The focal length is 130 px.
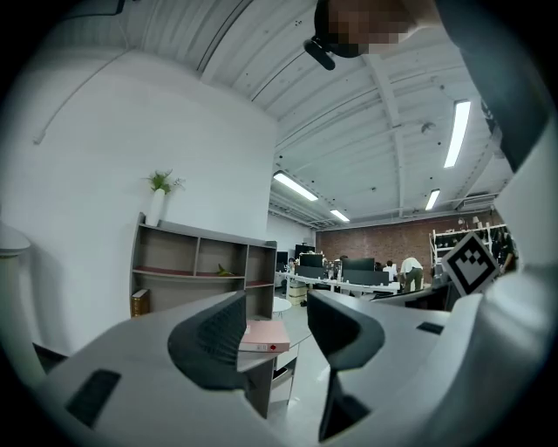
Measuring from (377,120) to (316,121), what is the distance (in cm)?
83.1

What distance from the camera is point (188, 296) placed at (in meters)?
0.649

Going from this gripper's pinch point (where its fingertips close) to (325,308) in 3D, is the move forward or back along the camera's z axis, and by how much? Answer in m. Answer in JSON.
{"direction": "back", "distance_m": 0.024}

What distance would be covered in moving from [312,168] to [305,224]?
134.39 inches

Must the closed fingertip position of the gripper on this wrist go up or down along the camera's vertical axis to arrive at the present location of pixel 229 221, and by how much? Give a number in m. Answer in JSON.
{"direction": "up", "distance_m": 0.089}

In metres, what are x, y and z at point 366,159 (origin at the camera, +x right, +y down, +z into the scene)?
(1.614, -1.207, 1.951)

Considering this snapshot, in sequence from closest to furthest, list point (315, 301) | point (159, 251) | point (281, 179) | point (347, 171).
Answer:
point (315, 301) < point (159, 251) < point (281, 179) < point (347, 171)

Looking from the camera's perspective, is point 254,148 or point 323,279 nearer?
point 254,148

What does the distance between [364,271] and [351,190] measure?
2.022 meters

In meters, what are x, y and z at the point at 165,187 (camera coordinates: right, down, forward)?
(-0.606, -0.212, 0.571)

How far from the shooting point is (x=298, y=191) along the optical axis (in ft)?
8.269

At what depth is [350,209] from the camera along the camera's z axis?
4.160 meters

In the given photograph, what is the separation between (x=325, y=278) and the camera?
2.545 metres

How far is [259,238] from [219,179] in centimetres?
56.4

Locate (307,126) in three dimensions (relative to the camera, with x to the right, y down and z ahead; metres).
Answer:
(0.426, -1.410, 1.565)

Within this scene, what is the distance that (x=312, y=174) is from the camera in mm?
2645

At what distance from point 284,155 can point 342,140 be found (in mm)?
1007

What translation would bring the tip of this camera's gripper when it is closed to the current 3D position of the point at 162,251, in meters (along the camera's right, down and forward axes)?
(-0.650, 0.086, 0.484)

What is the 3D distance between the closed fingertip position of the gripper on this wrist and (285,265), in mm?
3633

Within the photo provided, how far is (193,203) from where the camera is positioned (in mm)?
754

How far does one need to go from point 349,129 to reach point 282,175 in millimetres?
1226

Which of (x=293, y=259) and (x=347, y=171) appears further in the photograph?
(x=293, y=259)

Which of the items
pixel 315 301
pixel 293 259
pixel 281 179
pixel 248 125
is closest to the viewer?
pixel 315 301

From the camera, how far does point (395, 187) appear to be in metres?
2.504

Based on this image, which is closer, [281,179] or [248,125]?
[248,125]

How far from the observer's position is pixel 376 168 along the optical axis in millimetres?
2102

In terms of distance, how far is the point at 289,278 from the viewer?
329.9 cm
